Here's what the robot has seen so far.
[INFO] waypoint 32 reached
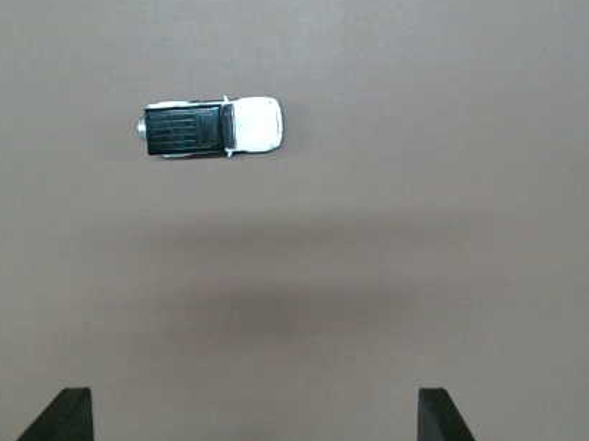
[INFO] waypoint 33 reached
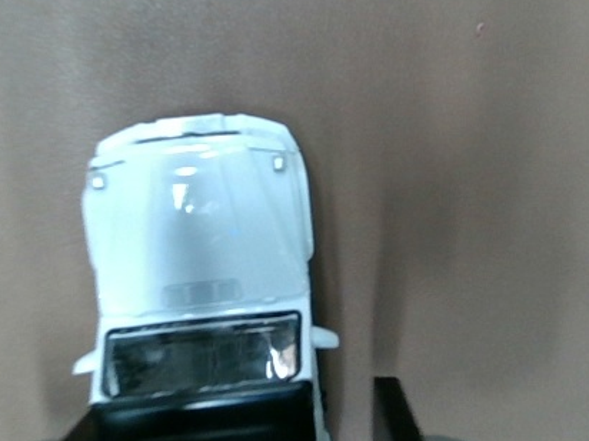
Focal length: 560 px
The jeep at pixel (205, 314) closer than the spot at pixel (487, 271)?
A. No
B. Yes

B.

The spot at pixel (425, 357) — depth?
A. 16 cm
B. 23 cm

A.

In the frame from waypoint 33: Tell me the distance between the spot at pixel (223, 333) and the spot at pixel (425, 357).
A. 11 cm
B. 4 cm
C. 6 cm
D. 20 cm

C.

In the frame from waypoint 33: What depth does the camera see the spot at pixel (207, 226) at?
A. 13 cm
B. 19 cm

A.

